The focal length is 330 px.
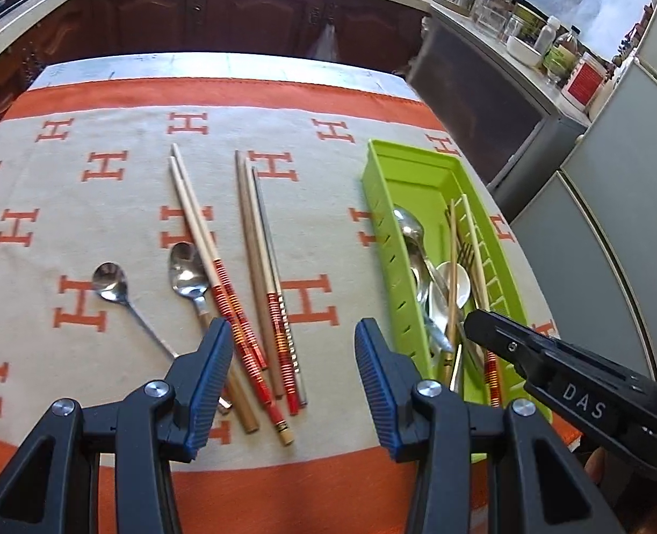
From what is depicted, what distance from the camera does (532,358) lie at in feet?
0.387

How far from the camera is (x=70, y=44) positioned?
1.595 feet

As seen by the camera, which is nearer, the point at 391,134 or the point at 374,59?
the point at 391,134

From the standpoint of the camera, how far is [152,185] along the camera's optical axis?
0.267m

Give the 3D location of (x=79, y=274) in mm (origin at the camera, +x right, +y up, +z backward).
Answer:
(-192, -11, -204)

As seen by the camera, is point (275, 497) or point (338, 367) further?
point (338, 367)

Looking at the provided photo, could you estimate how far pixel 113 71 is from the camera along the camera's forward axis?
1.145 ft

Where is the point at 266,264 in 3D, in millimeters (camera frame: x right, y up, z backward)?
(-48, 2, -255)

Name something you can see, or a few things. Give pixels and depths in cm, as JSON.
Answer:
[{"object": "orange-and-beige cloth", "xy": [34, 219], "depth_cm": 20.9}, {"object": "tray", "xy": [378, 166], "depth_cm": 29.2}]

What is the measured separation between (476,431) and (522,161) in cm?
78.5

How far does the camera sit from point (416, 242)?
29.1cm

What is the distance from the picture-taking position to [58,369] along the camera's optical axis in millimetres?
165

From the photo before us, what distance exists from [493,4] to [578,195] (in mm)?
719

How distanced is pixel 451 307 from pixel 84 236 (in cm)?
31.3

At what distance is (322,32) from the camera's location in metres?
0.858

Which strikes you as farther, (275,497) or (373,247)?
(373,247)

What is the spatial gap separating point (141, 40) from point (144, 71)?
0.586 metres

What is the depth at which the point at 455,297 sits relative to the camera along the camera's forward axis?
10.50 inches
